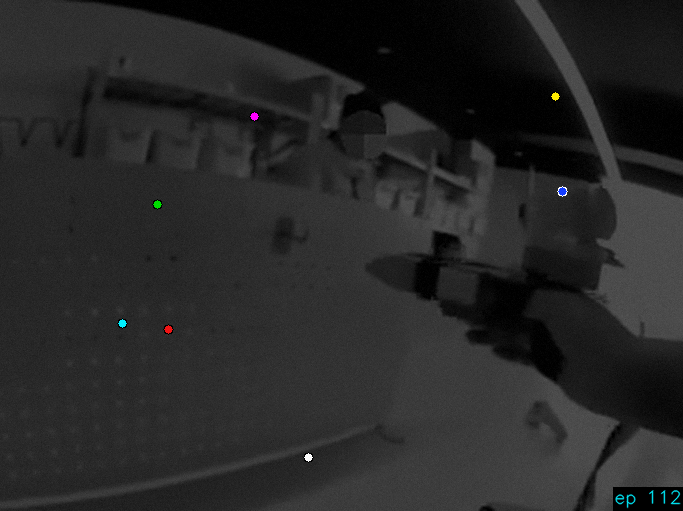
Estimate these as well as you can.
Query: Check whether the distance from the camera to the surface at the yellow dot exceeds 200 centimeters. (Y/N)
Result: Y
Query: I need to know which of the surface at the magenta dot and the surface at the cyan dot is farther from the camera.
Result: surface at the magenta dot
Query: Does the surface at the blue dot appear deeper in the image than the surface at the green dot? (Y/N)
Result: N
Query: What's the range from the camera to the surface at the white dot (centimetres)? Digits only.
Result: 52.4
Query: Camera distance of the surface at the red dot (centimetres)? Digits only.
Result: 36.8
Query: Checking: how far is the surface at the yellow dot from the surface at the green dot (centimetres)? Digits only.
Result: 419.9
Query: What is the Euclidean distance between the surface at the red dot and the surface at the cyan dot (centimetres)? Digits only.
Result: 5.1
